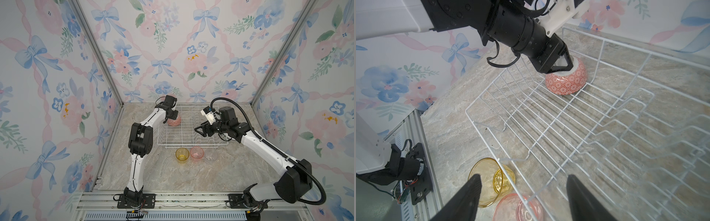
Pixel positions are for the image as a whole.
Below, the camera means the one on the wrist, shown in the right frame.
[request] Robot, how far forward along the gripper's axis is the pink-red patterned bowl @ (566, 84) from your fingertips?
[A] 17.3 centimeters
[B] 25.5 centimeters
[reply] B
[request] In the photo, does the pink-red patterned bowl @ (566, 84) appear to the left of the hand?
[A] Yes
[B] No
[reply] B
